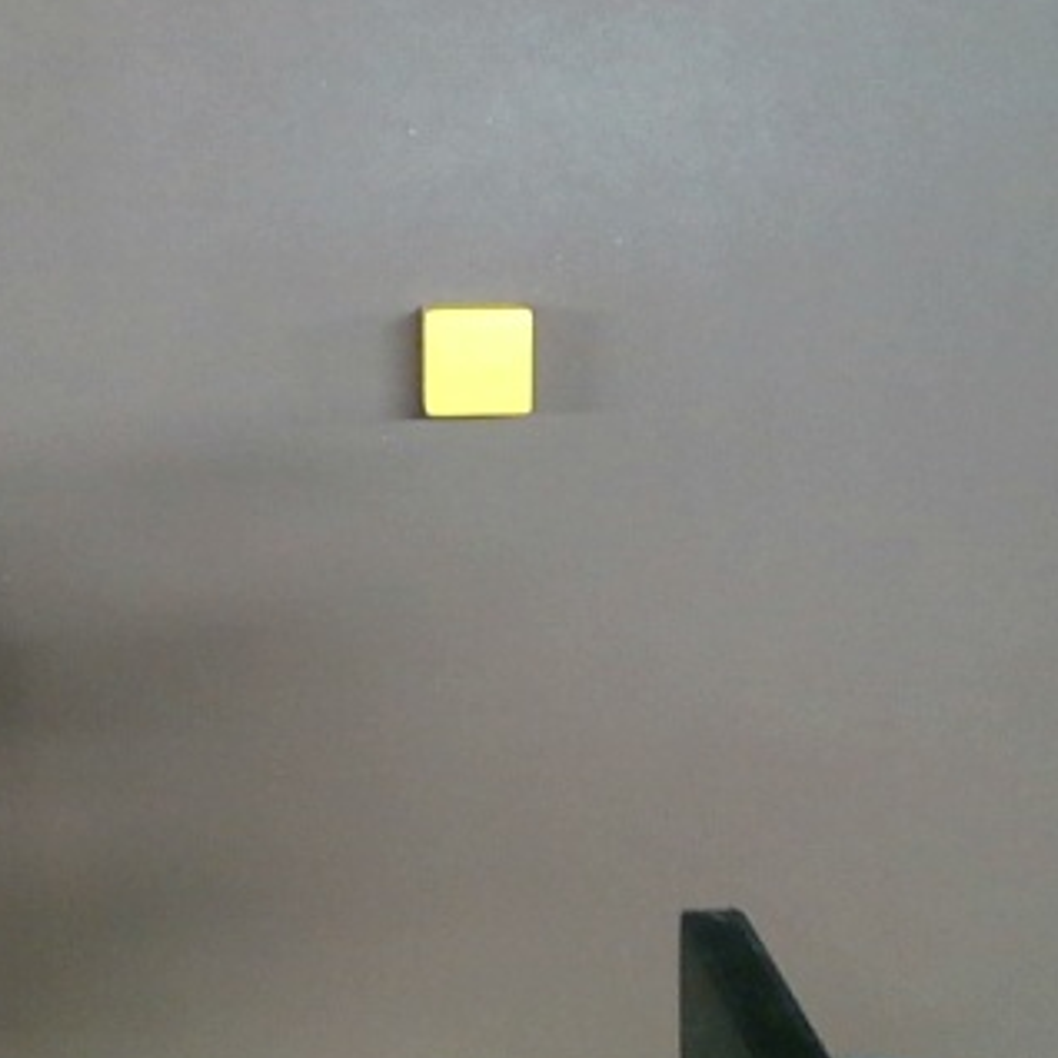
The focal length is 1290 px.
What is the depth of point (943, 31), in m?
0.630
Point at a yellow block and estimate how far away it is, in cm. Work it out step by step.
Location: (480, 347)
Edges: (477, 307), (477, 414)
Size in pixels = 414 − 307 = 107 px
True size ≈ 5.2 cm
Depth = focal length × true size ÷ size in pixels = 1290 × 5.2 ÷ 107 = 62.7 cm
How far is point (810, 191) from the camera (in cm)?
64.3
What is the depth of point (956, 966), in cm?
71.4
